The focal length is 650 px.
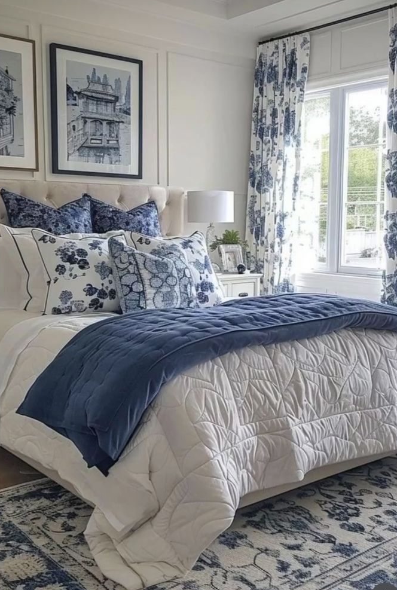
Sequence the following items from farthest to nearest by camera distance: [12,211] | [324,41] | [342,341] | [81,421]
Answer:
[324,41]
[12,211]
[342,341]
[81,421]

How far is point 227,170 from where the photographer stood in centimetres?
542

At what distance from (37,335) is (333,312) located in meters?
1.28

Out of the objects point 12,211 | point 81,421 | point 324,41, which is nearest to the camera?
point 81,421

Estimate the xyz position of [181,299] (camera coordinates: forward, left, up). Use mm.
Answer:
(3261, 85, -24)

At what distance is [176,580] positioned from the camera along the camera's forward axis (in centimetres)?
199

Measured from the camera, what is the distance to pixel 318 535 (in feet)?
7.48

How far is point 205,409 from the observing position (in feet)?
7.06

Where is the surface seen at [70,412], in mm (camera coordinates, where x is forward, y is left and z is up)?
(2233, 438, -403)

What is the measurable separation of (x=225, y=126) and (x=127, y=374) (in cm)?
364

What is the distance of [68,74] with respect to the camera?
14.3ft

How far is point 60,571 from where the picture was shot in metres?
2.04

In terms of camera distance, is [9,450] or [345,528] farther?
[9,450]

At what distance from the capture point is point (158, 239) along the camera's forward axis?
359 cm

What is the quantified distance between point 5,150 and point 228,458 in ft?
9.02

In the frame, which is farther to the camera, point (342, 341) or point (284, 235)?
point (284, 235)

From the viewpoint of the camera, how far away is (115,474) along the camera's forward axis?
6.99 feet

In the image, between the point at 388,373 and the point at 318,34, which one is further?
the point at 318,34

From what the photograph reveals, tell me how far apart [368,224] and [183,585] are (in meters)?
3.57

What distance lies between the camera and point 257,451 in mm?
2274

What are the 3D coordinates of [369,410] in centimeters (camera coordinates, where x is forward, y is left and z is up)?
(269, -70, -48)

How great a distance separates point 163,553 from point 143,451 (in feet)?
1.04

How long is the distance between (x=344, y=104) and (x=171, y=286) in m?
2.62
